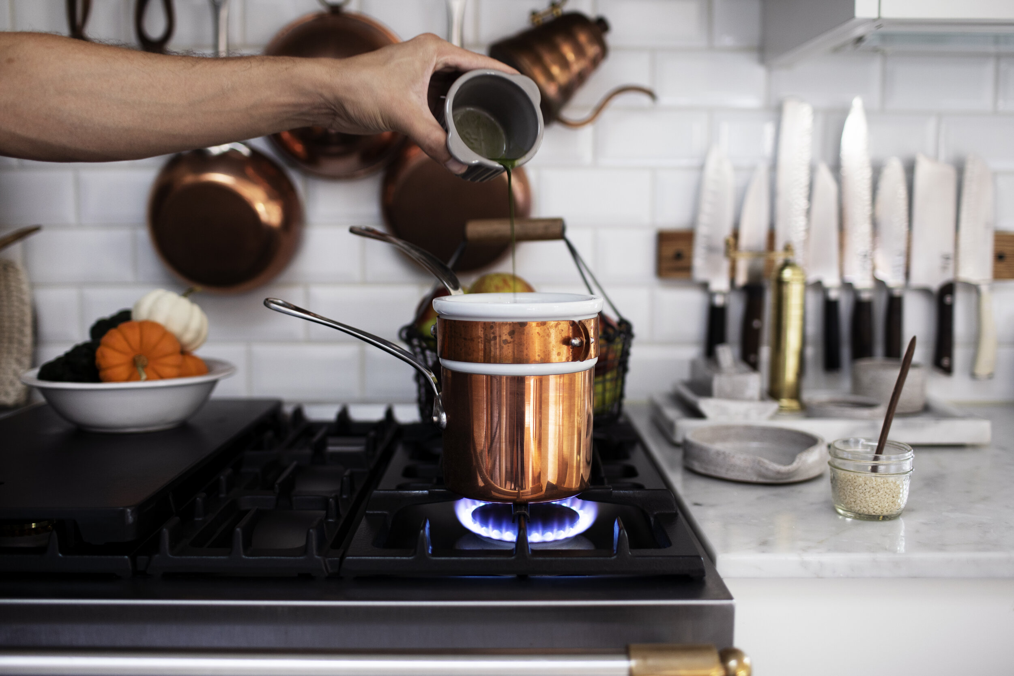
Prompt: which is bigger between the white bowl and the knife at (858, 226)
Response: knife

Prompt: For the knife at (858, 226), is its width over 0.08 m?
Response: nope

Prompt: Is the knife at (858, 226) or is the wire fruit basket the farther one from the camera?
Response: knife

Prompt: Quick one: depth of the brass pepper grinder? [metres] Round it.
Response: 1.4

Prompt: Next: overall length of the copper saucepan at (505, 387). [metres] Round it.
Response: 0.3

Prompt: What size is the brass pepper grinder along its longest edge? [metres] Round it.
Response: 0.2

